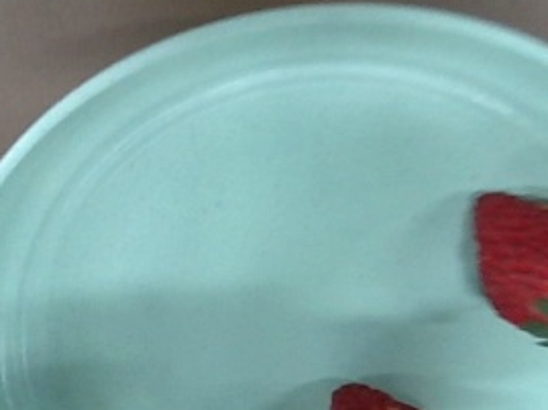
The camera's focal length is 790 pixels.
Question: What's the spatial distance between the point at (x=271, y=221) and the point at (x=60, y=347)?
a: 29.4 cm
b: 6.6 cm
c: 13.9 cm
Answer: b

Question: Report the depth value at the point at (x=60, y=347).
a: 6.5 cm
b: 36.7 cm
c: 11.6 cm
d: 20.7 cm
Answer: d

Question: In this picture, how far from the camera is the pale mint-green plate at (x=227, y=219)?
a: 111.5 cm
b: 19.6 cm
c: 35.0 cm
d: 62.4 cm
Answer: b

